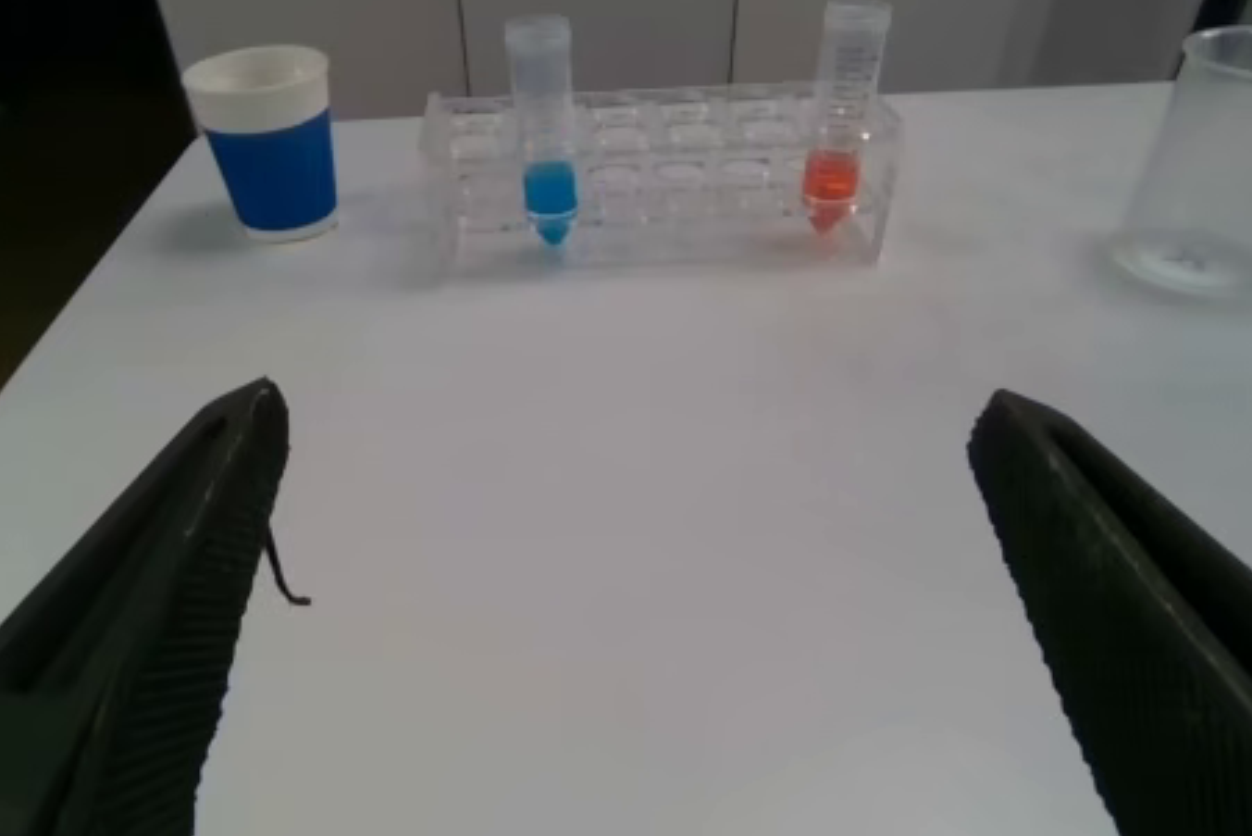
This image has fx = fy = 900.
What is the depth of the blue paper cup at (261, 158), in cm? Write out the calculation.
Actual size ≈ 10.7 cm
Endpoints: (253, 49), (267, 240)
Apparent size = √((267 - 253)² + (240 - 49)²) = 192 px
Distance = focal length · actual size / apparent size = 900 · 10.7 / 192 = 50.2 cm
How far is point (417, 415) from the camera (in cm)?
39.5
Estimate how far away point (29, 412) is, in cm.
41.0
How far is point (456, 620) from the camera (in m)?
0.310
